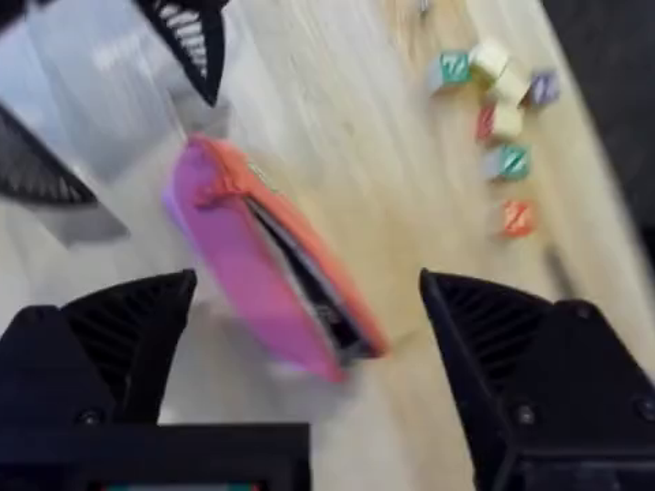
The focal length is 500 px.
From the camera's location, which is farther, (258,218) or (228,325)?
(228,325)

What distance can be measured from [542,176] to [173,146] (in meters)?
0.373

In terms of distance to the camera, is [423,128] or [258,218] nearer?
[258,218]

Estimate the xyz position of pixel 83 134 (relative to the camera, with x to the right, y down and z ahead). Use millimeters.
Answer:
(-206, -94, 411)

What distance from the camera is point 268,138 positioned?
45.4cm

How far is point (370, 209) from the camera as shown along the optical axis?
474mm

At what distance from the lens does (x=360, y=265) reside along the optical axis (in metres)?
0.466

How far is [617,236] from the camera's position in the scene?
55.1 centimetres

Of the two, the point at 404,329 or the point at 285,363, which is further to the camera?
the point at 404,329

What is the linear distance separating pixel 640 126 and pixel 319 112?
5.070ft

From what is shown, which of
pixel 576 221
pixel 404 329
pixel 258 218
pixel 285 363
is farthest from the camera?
pixel 576 221

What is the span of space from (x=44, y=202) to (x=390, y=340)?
31.3cm

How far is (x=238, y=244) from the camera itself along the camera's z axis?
0.374 metres

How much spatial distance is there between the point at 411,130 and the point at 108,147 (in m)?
0.282

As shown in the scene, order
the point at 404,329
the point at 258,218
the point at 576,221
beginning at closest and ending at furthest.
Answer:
1. the point at 258,218
2. the point at 404,329
3. the point at 576,221

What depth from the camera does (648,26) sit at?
169.0cm

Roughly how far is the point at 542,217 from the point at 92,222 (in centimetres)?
43.5

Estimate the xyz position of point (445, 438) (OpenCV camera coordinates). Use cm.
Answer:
(10.9, 18.0, 47.4)

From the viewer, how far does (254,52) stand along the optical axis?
1.511 feet

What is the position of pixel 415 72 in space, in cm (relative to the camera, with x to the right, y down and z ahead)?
(8.8, -17.4, 50.3)

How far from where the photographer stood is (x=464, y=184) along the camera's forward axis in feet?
1.655

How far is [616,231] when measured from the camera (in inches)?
21.69

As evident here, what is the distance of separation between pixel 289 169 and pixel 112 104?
16.4 centimetres
